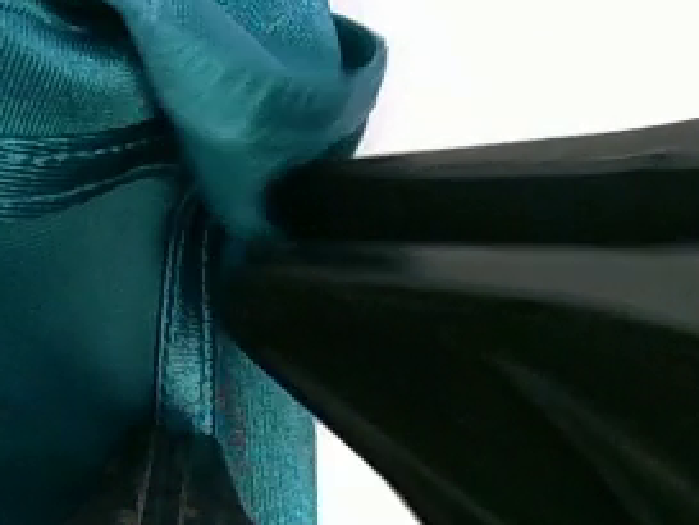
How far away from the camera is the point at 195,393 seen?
0.435ft

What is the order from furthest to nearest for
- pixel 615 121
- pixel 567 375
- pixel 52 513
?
pixel 615 121 → pixel 52 513 → pixel 567 375

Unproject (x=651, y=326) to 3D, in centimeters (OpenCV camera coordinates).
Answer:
(2.6, 0.6, 9.0)

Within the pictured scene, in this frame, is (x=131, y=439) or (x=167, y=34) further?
(x=131, y=439)

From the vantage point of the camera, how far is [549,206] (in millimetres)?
115

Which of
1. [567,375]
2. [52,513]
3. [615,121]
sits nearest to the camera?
[567,375]

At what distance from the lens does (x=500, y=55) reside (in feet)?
0.690

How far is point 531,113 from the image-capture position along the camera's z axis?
0.225m

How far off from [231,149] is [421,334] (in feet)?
0.100

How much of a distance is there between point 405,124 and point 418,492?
9.1cm

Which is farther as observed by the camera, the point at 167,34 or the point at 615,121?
the point at 615,121

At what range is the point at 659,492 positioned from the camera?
0.095 metres

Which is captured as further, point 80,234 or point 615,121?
point 615,121

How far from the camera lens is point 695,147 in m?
0.110

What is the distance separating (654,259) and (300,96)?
0.043 m

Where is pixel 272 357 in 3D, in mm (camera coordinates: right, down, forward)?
(-9, 11, 117)

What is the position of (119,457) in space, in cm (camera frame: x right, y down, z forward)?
(-2.9, 2.5, 12.3)

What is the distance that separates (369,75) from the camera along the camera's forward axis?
0.432 feet

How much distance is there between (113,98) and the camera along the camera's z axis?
10.6 cm

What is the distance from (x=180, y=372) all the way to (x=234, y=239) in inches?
0.77

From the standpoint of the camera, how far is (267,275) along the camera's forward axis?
0.371 ft

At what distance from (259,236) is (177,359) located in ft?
0.065
